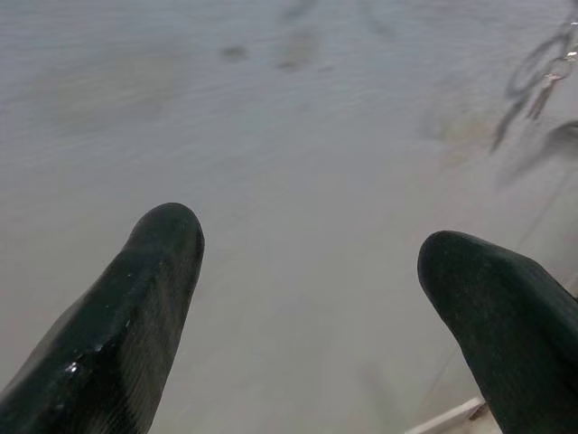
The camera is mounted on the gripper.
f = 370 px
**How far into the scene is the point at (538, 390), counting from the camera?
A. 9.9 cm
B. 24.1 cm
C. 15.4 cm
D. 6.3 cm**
D

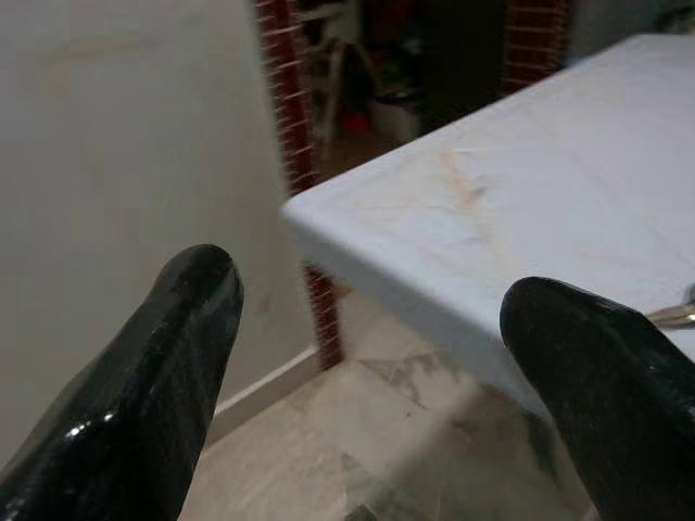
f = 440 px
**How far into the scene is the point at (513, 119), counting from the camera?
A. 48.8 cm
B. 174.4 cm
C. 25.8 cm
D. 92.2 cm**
A

